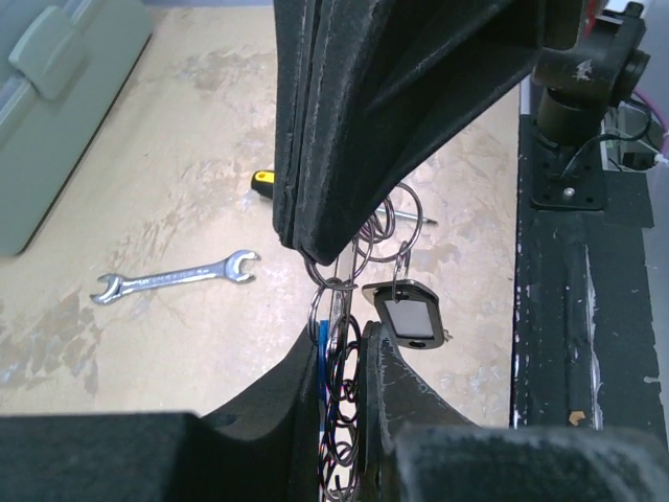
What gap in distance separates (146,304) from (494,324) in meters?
0.34

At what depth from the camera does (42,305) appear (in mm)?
484

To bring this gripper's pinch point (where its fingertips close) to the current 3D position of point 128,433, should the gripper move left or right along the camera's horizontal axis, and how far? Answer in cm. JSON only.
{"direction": "left", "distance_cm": 2.1}

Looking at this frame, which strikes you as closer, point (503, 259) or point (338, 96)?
point (338, 96)

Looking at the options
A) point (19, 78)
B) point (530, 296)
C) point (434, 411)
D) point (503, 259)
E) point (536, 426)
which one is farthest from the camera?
point (19, 78)

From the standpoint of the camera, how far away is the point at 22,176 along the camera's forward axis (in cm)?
50.4

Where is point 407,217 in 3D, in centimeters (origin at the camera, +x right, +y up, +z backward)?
(7.4, 3.4, -44.9)

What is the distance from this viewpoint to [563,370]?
1.148ft

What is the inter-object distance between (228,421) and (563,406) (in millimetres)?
346

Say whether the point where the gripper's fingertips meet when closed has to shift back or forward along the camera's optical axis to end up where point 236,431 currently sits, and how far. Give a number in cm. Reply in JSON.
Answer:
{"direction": "back", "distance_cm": 8.7}

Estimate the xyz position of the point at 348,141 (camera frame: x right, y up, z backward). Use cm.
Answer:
(0.3, 2.2, -9.1)

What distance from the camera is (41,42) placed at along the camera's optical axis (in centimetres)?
49.6

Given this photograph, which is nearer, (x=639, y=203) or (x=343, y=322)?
(x=343, y=322)

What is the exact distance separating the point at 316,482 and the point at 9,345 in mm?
511

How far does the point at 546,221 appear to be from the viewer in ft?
1.38

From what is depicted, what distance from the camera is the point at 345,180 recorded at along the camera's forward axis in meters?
0.10

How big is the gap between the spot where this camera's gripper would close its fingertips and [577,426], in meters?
0.28

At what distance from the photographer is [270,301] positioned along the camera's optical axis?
43.7 centimetres

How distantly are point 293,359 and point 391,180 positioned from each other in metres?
0.05

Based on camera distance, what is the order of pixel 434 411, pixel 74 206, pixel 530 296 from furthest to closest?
pixel 74 206
pixel 530 296
pixel 434 411

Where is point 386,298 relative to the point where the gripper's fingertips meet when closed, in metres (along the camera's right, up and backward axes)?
(0.010, 0.011, 0.008)

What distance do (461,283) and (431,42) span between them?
34.0cm

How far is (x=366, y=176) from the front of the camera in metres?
0.10

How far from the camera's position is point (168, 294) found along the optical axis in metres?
0.46

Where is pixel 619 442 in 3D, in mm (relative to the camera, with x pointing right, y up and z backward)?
(21, -14, -31)

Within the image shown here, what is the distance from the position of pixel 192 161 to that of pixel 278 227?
1.579 ft

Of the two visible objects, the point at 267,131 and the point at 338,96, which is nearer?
the point at 338,96
